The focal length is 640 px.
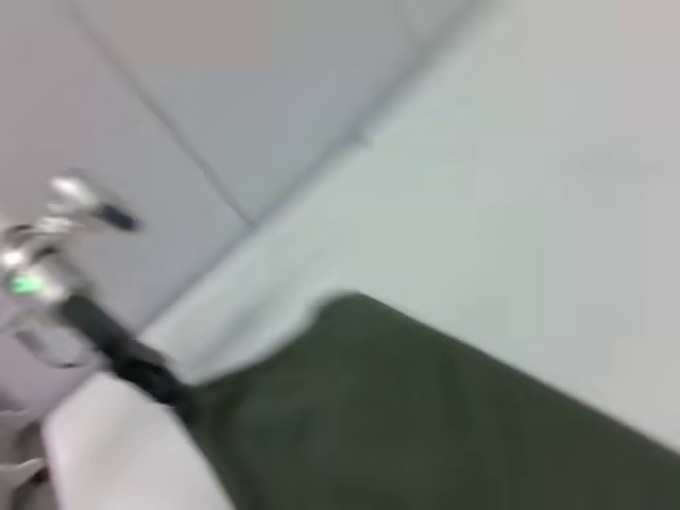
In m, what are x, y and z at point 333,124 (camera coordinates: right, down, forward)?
(-0.020, -0.201, 0.978)

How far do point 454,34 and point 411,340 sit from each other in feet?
2.223

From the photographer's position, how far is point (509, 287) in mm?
545

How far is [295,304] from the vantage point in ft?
2.368

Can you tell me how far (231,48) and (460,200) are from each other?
1.319ft

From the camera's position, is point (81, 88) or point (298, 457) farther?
point (81, 88)

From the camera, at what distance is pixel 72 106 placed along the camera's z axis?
0.799 meters

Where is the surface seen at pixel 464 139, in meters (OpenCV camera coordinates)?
(0.145, -0.143, 0.790)

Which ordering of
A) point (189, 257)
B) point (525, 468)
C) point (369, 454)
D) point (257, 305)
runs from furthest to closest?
point (189, 257)
point (257, 305)
point (369, 454)
point (525, 468)

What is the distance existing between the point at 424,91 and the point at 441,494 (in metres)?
0.692

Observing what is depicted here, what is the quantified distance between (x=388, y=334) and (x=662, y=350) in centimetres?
22.8

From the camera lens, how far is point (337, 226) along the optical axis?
81.1 cm

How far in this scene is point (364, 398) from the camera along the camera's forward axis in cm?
52.7

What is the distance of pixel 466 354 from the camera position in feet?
1.660

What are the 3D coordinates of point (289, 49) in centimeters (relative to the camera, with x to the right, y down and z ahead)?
(-8.1, -29.5, 92.1)

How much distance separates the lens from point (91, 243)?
845 millimetres

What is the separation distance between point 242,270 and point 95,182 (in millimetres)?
218

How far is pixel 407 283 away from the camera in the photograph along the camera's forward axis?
63.3 cm

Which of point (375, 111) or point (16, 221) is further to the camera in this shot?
point (375, 111)

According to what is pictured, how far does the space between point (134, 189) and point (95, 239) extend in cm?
8.2

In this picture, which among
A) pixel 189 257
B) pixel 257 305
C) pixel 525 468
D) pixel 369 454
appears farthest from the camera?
pixel 189 257

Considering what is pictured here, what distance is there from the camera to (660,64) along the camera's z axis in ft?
2.173
